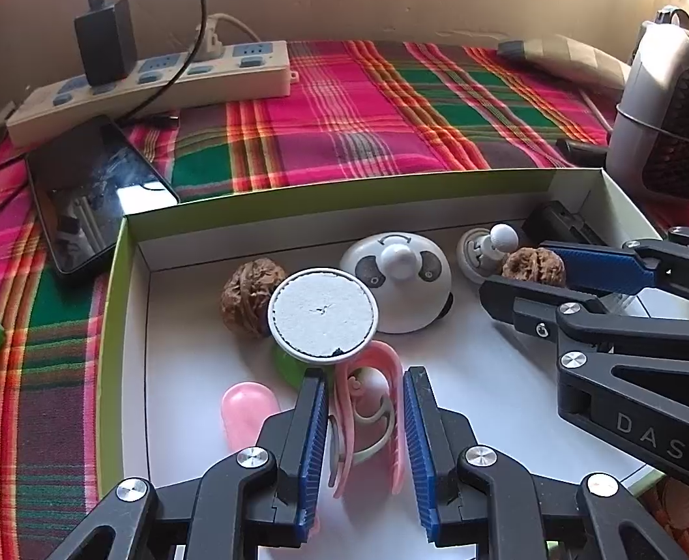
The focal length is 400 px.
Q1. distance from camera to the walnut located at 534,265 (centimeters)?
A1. 14.8 cm

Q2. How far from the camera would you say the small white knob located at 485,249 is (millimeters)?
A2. 158 mm

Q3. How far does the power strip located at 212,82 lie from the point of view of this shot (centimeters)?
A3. 26.4 cm

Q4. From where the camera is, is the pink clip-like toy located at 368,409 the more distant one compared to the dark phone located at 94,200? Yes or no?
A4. no

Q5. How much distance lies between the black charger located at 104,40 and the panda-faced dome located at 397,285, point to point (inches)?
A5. 11.4 in

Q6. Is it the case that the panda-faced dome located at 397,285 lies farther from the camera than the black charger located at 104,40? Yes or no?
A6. no

